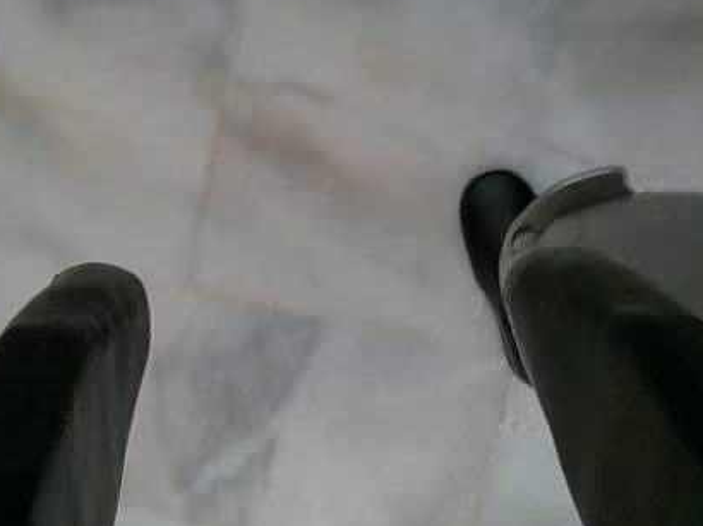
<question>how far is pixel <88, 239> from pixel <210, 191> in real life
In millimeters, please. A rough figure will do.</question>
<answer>~132 millimeters</answer>
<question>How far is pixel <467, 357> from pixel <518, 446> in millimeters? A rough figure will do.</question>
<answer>It comes to 96 millimeters.</answer>
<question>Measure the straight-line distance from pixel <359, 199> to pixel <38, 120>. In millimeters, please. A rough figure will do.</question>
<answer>roughly 318 millimeters</answer>
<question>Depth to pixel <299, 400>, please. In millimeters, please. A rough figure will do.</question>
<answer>It's roughly 663 millimeters from the lens.</answer>
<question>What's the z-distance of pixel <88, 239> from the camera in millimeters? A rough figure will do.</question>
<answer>It's 652 millimeters away.</answer>
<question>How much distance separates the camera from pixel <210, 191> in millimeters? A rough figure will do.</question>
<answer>That's 637 millimeters.</answer>
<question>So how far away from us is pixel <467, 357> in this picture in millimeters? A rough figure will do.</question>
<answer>That's 646 millimeters.</answer>
